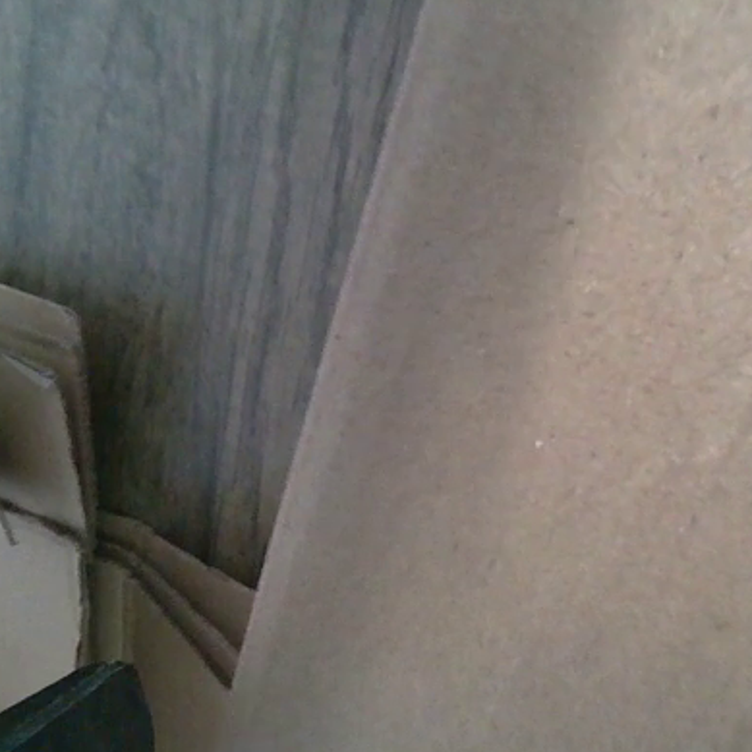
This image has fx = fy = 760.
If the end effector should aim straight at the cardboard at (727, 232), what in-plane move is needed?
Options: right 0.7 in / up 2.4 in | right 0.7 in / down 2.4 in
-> right 0.7 in / up 2.4 in
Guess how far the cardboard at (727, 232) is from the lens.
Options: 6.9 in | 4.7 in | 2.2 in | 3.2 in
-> 2.2 in
